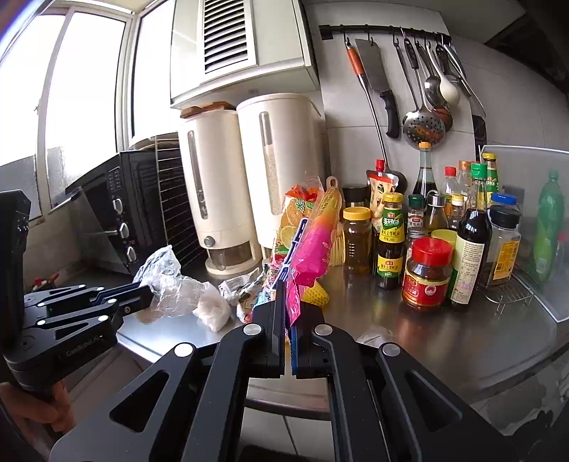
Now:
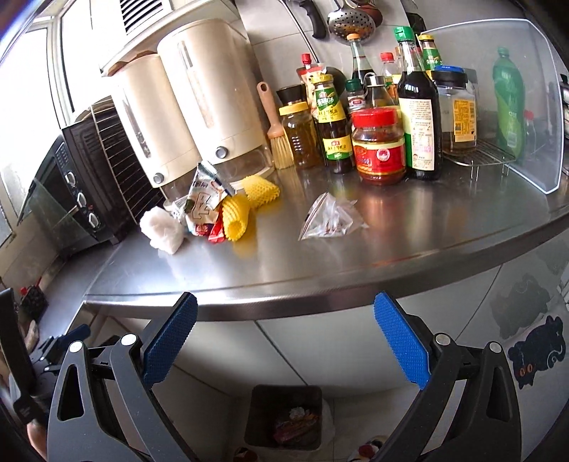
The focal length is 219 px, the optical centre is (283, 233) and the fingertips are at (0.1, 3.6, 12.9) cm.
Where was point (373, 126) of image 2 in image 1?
[429, 264]
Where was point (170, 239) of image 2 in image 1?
[216, 319]
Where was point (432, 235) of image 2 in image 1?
[449, 371]
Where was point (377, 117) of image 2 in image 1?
[434, 257]
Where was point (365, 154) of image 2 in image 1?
[414, 285]
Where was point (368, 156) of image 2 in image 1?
[417, 288]
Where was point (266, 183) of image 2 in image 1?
[320, 291]
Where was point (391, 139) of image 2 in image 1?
[441, 278]
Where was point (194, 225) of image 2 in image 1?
[244, 314]
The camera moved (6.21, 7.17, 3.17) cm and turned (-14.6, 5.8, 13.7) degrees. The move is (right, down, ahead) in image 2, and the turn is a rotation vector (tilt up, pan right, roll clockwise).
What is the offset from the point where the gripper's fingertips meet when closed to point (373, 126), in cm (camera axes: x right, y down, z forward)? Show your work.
Match in image 1: (429, 264)
Lens distortion: too large to triangulate
Depth ≈ 25.7 cm
Right of the camera ≈ 12.3 cm
Down from the camera ≈ -14.7 cm
Offset = (right, down, depth) - fingertips = (12.3, -14.7, 25.7) - (0.1, 3.6, 12.9) = (12.2, -18.3, 12.8) cm
Would the fingertips close on that exact spot? no
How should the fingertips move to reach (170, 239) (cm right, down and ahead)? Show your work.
Match in image 1: (216, 319)
Lens distortion: too large to triangulate
Depth ≈ 31.6 cm
Right of the camera ≈ -18.1 cm
Down from the camera ≈ 1.0 cm
Offset = (right, down, depth) - fingertips = (-18.1, 1.0, 31.6) - (0.1, 3.6, 12.9) = (-18.2, -2.6, 18.7) cm
Would the fingertips close on that exact spot? no
